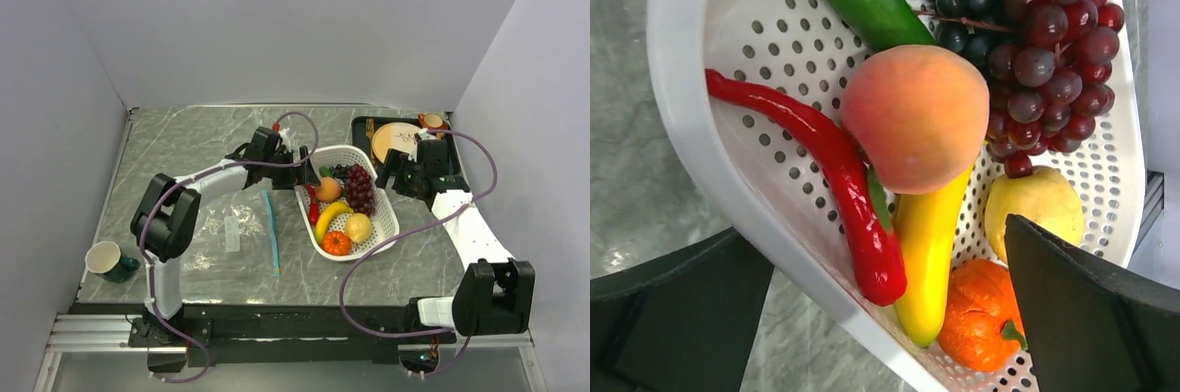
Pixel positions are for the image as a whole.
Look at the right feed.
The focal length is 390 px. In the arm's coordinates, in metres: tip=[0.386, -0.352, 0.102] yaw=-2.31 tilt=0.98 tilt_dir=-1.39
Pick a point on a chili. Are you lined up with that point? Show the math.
Chili: pixel (839, 193)
Where the gripper would land if it went straight down: (806, 192)
Gap right in the picture ≈ 0.009 m
Gap up in the picture ≈ 0.001 m
Picture right, in the arm's axes = (cos(yaw), sin(yaw)) = (cos(-2.31), sin(-2.31)) = (-0.674, -0.739)
Picture up, in the arm's axes = (-sin(yaw), cos(yaw)) = (0.739, -0.674)
Move = gap right × picture right + gap up × picture up = 0.009 × (-0.674, -0.739) + 0.001 × (0.739, -0.674) = (-0.005, -0.007) m
New position = tip + move = (0.386, -0.352) + (-0.005, -0.007) = (0.381, -0.359) m
Length of the move = √((-0.005)² + (-0.007)²) = 0.009 m
Lined up (within 0.02 m)? 0.009 < 0.02, so yes
